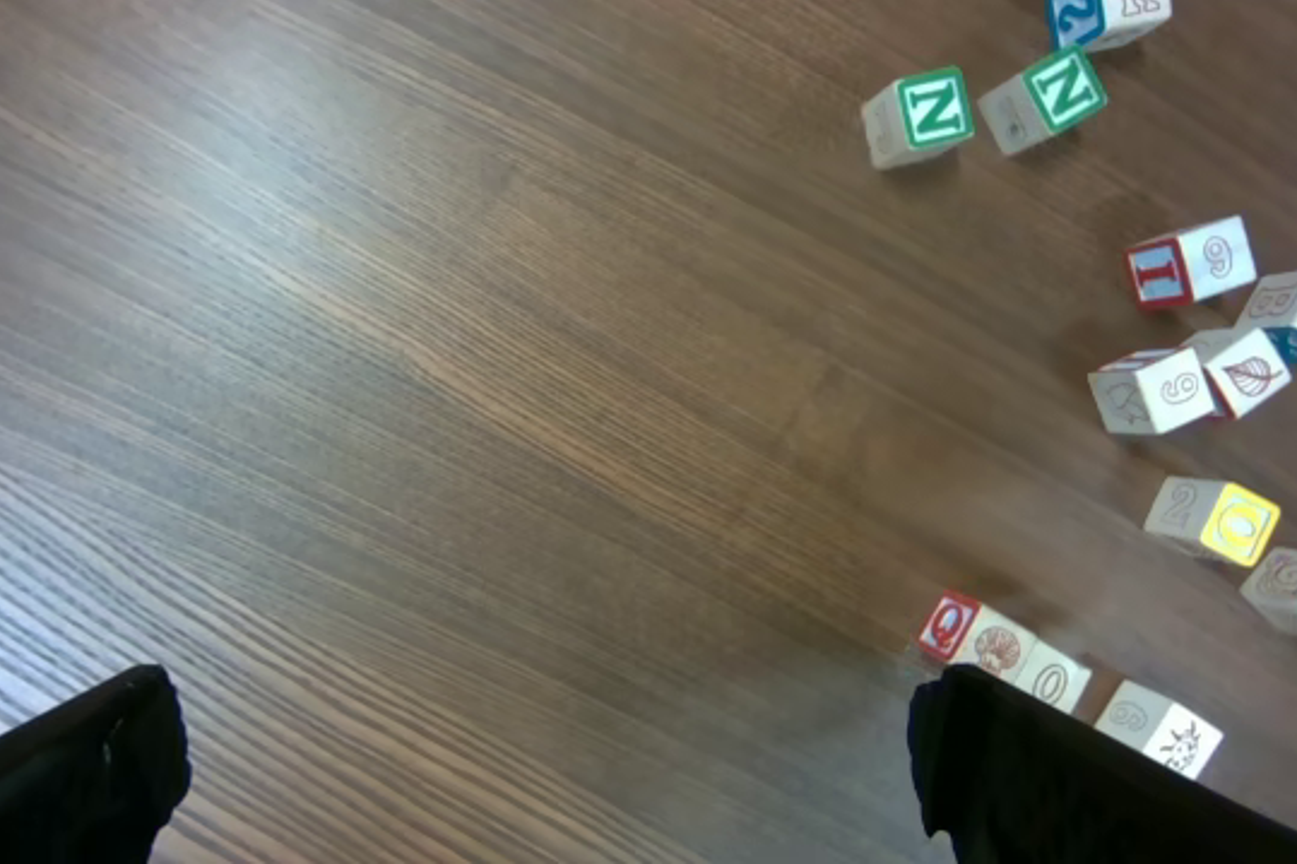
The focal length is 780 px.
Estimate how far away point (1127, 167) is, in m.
0.361
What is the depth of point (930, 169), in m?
0.353
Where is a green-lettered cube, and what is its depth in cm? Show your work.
Location: (920, 121)
Edge pixels: (908, 77), (926, 156)
Apparent span = sqrt((926 - 908)^2 + (156 - 77)^2) = 81 px
Real span: about 3.3 cm
Distance = focal length * real span / apparent span = 780 * 3.3 / 81 = 31.8 cm
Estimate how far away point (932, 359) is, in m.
0.356
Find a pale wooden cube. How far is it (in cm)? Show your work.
Location: (1144, 720)
Edge pixels: (1112, 702), (1212, 756)
Apparent span = sqrt((1212 - 1112)^2 + (756 - 702)^2) = 114 px
Real span: about 4.7 cm
Distance = focal length * real span / apparent span = 780 * 4.7 / 114 = 32.2 cm
